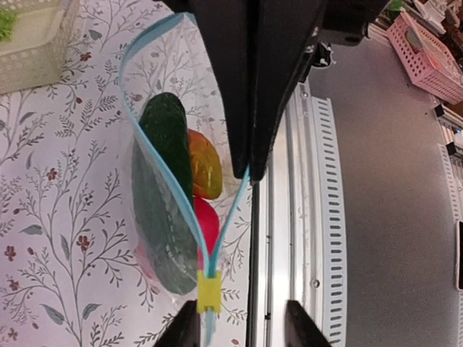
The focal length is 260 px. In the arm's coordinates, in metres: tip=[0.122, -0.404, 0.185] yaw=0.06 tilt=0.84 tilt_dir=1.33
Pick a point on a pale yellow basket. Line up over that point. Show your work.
Pale yellow basket: at (33, 57)
Spot straight below the gripper: (188, 284)
Error right in the image: about -0.215 m
Error up in the image: about 0.221 m
Image right, in the arm's axes = (cos(yaw), sin(yaw)) = (cos(0.06), sin(0.06)) = (0.998, 0.060)
Image up, in the arm's axes = (-sin(yaw), cos(yaw)) = (-0.060, 0.998)
Move = error right * image right + error up * image up = -0.215 * (0.998, 0.060) + 0.221 * (-0.060, 0.998) = (-0.228, 0.208) m
New position = tip + move = (0.122, -0.404) + (-0.228, 0.208) = (-0.106, -0.196) m
Length of the move = sqrt((-0.228)^2 + 0.208^2) = 0.309 m
Lined up before the move (within 0.02 m)? 0.309 >= 0.02, so no
